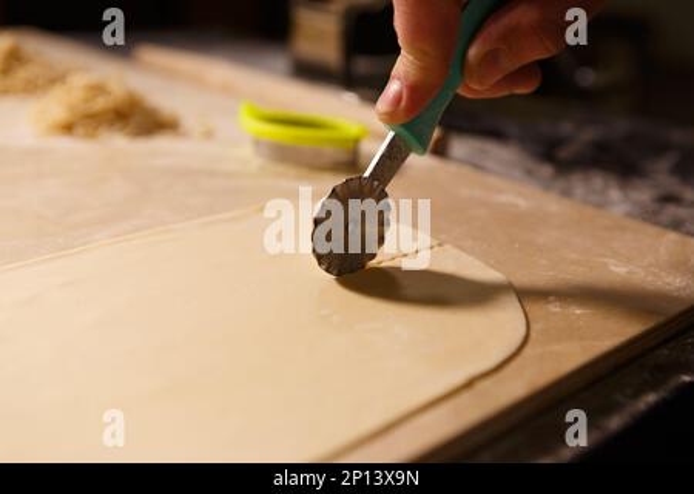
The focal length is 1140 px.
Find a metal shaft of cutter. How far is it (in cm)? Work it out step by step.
Pixel: (387, 159)
Opposite edges: (375, 179), (401, 139)
Size in the image = √((401 - 375)² + (179 - 139)²) = 48 px
Actual size ≈ 1.9 cm
Depth = focal length · actual size / size in the image = 1140 · 1.9 / 48 = 45.1 cm
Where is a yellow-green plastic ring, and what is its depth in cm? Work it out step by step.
Pixel: (299, 128)
Opposite edges: (239, 118), (363, 138)
Size in the image = √((363 - 239)² + (138 - 118)²) = 126 px
Actual size ≈ 6.5 cm
Depth = focal length · actual size / size in the image = 1140 · 6.5 / 126 = 58.8 cm
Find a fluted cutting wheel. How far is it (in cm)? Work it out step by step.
Pixel: (350, 227)
Opposite edges: (330, 274), (370, 179)
Size in the image = √((370 - 330)² + (274 - 179)²) = 103 px
Actual size ≈ 4.1 cm
Depth = focal length · actual size / size in the image = 1140 · 4.1 / 103 = 45.4 cm
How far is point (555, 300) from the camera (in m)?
0.458
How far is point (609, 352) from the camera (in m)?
0.426
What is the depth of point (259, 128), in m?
0.597
